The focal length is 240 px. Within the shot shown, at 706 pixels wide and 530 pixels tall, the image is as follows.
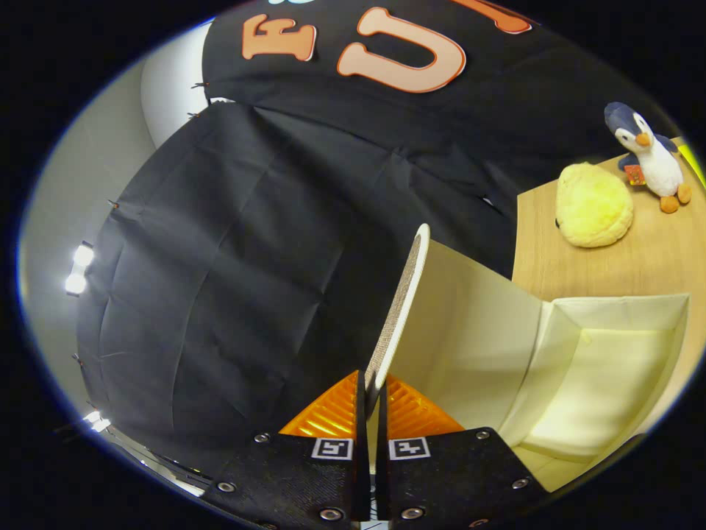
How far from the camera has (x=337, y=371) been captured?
0.727 meters

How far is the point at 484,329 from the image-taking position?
0.598ft

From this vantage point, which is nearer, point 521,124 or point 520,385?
point 520,385

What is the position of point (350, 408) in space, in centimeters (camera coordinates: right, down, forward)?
(-0.3, 7.9, 9.7)

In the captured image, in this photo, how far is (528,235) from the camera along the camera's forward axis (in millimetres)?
471

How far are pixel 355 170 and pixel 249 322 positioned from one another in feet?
2.285

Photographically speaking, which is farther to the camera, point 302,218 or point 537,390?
point 302,218

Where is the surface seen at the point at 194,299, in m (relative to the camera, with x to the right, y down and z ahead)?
(-0.546, 0.129, 0.692)

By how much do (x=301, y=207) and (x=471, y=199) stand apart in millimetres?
614

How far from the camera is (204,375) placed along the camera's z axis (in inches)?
25.53

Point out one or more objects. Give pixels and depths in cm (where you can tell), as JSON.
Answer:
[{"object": "booth wall", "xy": [245, 258], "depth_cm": 74.3}, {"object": "yellow plush toy", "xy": [594, 205]}, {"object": "wooden table", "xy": [656, 258]}, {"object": "plush penguin", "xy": [649, 156]}]

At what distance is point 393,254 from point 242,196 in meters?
0.591

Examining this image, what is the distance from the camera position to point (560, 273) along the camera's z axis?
351 mm

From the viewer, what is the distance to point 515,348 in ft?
0.615

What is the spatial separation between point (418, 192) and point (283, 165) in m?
0.509

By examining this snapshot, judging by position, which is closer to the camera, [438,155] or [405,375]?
[405,375]

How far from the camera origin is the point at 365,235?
81.2cm

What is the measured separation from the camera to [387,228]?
2.716ft
